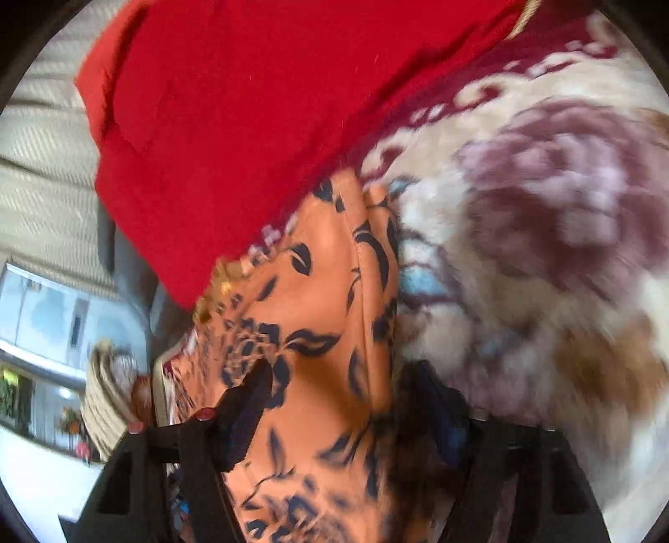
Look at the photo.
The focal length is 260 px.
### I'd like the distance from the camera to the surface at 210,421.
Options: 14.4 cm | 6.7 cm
6.7 cm

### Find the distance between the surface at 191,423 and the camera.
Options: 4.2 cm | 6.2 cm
6.2 cm

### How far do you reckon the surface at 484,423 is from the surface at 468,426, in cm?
0.6 cm.

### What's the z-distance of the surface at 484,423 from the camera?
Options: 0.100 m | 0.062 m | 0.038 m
0.062 m

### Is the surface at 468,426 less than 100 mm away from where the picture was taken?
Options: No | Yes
Yes

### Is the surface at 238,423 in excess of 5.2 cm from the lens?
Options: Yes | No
Yes

